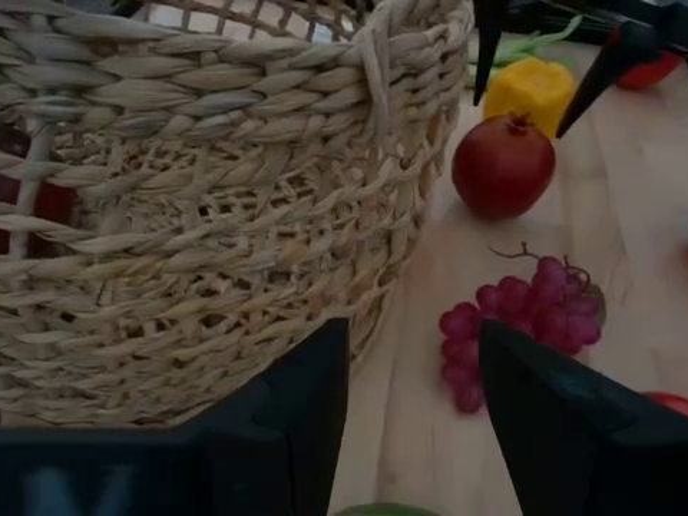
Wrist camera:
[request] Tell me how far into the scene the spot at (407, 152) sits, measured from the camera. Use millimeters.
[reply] 206 millimeters, roughly.
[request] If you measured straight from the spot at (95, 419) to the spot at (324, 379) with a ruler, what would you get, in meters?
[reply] approx 0.210 meters
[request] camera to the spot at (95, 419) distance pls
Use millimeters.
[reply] Close to 237 millimeters.
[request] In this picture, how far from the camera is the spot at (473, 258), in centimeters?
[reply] Depth: 37.2 centimeters.
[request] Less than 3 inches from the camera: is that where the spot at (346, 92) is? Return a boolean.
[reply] False
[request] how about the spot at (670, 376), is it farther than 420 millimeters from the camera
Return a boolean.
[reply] False
